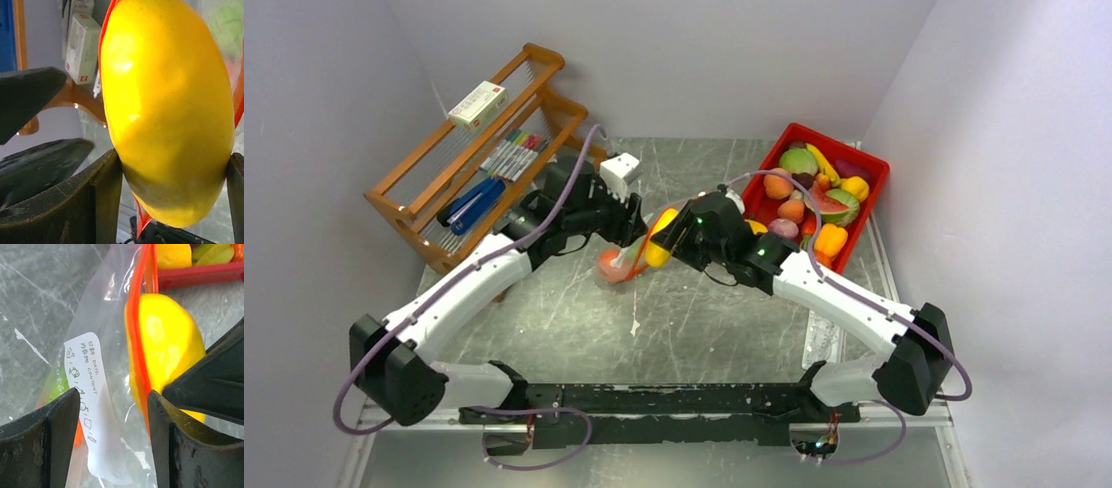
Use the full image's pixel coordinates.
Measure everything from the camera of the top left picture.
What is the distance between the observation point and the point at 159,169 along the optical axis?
0.112m

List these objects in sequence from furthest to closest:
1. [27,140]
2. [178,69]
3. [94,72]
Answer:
1. [27,140]
2. [94,72]
3. [178,69]

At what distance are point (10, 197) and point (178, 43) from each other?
10.7 cm

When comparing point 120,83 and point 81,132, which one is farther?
point 81,132

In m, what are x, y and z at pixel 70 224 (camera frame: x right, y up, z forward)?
(-0.013, -0.028, 0.085)

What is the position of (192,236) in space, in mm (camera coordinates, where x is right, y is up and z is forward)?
(113, -185, 468)

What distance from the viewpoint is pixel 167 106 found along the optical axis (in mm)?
100

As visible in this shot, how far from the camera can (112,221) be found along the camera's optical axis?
12.7 cm

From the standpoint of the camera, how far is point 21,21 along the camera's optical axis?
43.7cm

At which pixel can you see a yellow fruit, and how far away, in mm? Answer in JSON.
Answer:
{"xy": [166, 104], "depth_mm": 100}

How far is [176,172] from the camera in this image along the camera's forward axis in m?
0.112

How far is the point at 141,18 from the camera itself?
0.100m

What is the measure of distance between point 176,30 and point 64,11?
52.4cm

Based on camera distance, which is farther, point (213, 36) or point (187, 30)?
point (213, 36)

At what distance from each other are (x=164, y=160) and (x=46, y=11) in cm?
66.1

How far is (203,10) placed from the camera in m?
0.360

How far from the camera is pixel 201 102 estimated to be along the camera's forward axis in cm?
10.0

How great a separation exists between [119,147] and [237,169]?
4.7 cm
